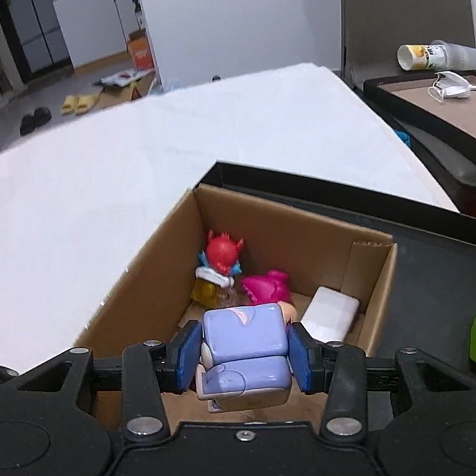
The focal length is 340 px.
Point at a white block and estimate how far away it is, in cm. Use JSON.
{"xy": [331, 315], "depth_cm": 24.3}
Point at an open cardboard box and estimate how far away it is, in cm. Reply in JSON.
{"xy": [144, 306], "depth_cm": 22.8}
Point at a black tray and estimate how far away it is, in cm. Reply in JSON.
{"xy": [463, 283], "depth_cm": 26.7}
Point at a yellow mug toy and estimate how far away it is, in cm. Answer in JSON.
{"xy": [206, 292], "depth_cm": 26.7}
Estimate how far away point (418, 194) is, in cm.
34.9
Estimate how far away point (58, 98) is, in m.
1.96
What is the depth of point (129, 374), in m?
0.08
